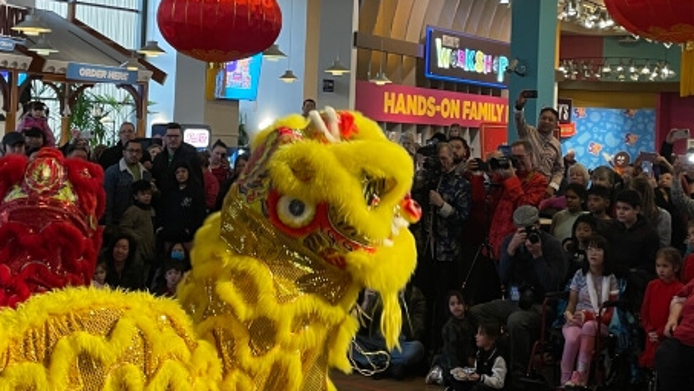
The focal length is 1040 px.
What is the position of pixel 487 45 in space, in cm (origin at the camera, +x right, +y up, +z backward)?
(292, 311, -2135)

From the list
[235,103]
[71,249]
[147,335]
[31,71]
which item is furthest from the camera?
[31,71]

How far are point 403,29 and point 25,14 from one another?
6.87 m

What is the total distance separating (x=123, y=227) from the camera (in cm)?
736

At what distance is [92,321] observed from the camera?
8.32ft

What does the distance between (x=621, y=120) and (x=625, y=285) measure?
777 inches

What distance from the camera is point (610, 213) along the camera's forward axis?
6662 millimetres

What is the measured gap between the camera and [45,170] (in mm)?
4420

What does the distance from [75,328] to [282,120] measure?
787mm

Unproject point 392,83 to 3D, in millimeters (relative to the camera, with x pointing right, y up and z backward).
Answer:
(813, 1977, -18295)

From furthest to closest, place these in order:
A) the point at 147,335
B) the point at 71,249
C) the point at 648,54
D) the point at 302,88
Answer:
the point at 648,54 > the point at 302,88 > the point at 71,249 > the point at 147,335

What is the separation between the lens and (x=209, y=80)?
996 cm

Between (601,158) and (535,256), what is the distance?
19.6 meters

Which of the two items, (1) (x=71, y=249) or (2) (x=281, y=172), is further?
(1) (x=71, y=249)

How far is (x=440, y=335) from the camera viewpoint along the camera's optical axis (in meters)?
7.04

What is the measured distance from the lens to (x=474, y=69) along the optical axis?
20.8 m

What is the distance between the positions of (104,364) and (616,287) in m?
4.10

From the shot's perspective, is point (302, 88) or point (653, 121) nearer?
point (302, 88)

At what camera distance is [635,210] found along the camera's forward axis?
6127mm

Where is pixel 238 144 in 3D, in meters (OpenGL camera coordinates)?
(-1.25, 0.59, -12.00)

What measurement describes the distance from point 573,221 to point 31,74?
32.7 ft

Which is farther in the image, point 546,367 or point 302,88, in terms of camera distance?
point 302,88

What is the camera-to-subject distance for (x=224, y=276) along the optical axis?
9.06 feet
